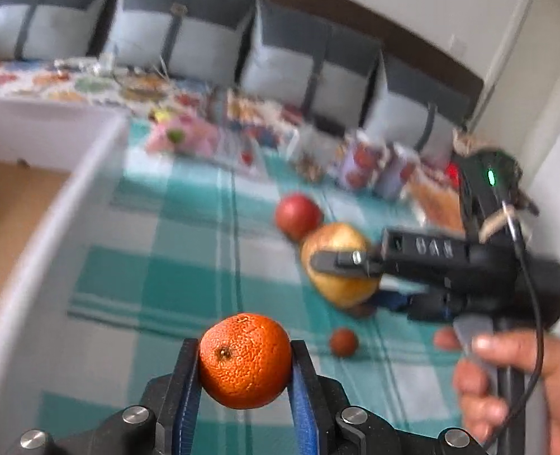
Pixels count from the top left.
Relative to the camera, is the spot at 515,143 farther off than the white box near 34,249? Reply YES or NO. YES.
Report the depth value at the spot at 425,174. Round it. Maybe 55 in.
How much distance separates the camera from the spot at 467,383? Round it. It's roughly 7 in from the lens.
Okay, the spot at 274,357 versus the spot at 140,363: which one's closer to the camera? The spot at 274,357 is the nearer one.
